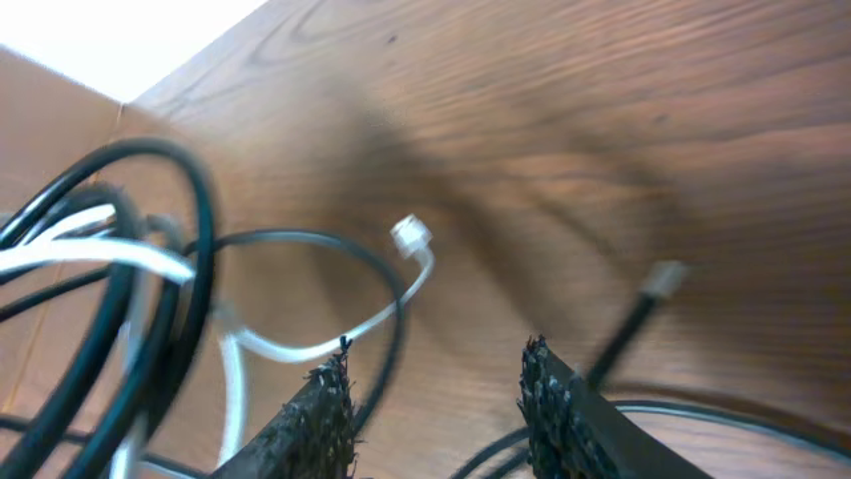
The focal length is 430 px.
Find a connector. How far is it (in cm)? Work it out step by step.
Pixel: (412, 234)
Edges: (396, 244), (424, 226)
Apparent size = √((424 - 396)² + (244 - 226)²) = 33 px
Physical size ≈ 2.2 cm
Depth = focal length × physical size / apparent size = 430 × 2.2 / 33 = 28.7 cm
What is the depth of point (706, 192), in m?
0.182
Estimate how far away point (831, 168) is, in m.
0.160
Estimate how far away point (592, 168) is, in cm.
21.7
